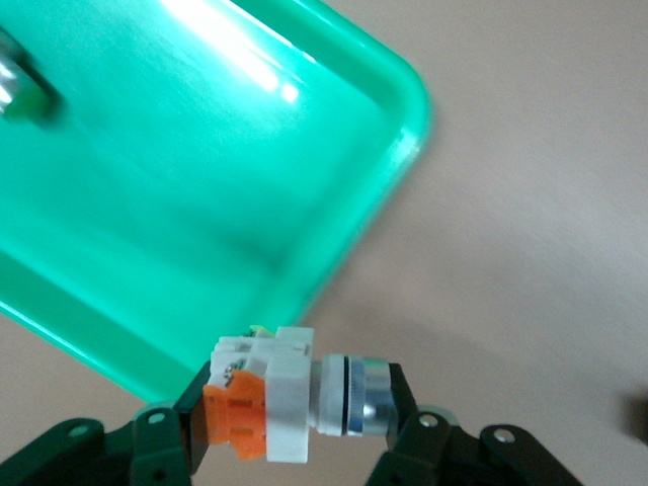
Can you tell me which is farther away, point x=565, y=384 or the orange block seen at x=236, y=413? point x=565, y=384
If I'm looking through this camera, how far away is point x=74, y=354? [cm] roughly 24.9 centimetres
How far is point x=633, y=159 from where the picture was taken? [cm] roughly 21.0 centimetres
